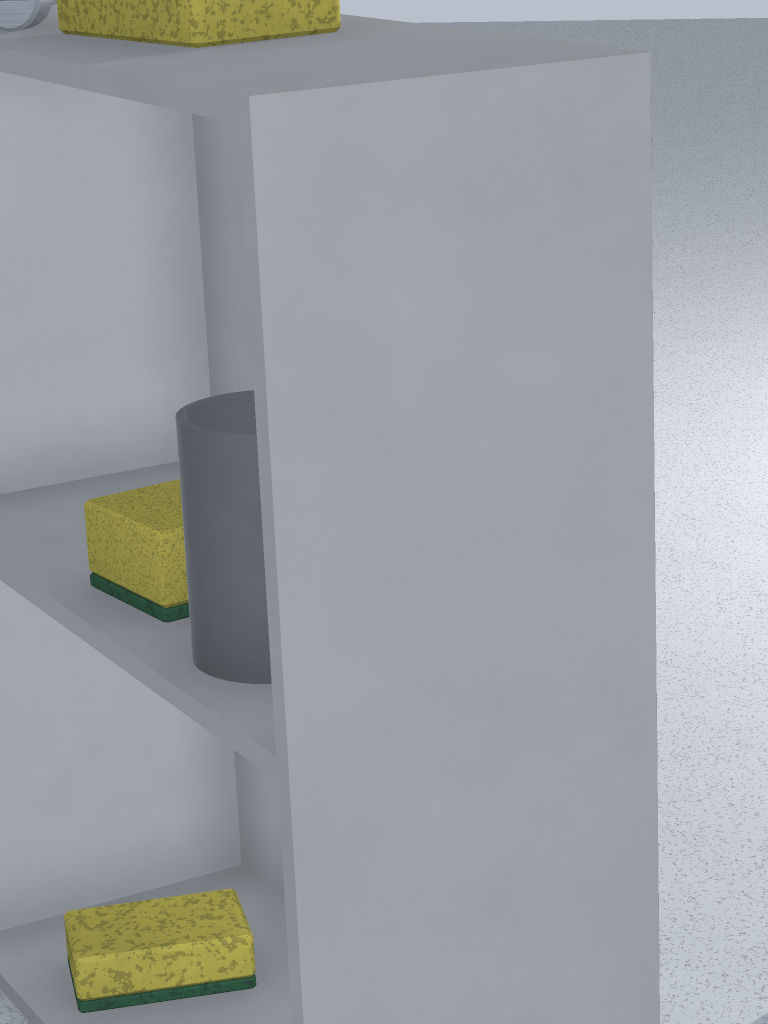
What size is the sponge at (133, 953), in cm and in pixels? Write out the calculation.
True size ≈ 8.9 cm
Endpoints: (68, 963), (252, 937)
Size in pixels = √((252 − 68)² + (963 − 937)²) = 186 px
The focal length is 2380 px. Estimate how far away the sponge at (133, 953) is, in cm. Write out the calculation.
Distance from the camera = focal length × true size / size in pixels = 2380 × 8.9 / 186 = 113.9 cm
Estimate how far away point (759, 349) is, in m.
2.44
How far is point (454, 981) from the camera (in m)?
0.89
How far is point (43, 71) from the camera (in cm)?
91.9
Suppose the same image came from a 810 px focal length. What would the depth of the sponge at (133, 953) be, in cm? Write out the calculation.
Distance from the camera = focal length × true size / size in pixels = 810 × 8.9 / 186 = 38.8 cm
